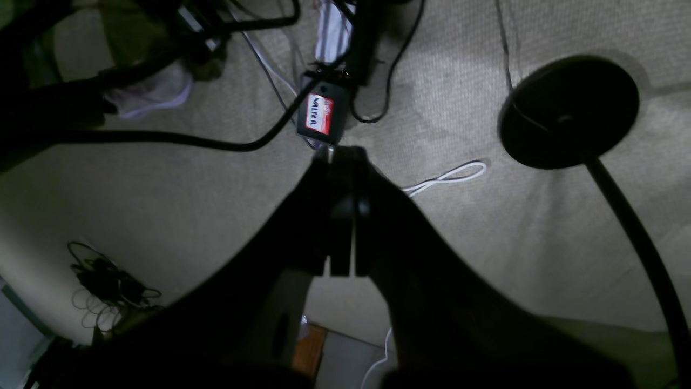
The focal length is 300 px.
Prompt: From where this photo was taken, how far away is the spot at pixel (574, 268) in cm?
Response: 79.9 cm

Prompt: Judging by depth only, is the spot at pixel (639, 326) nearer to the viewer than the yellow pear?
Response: This photo doesn't show any yellow pear.

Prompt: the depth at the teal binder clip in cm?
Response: I don't see the teal binder clip anywhere in the frame.

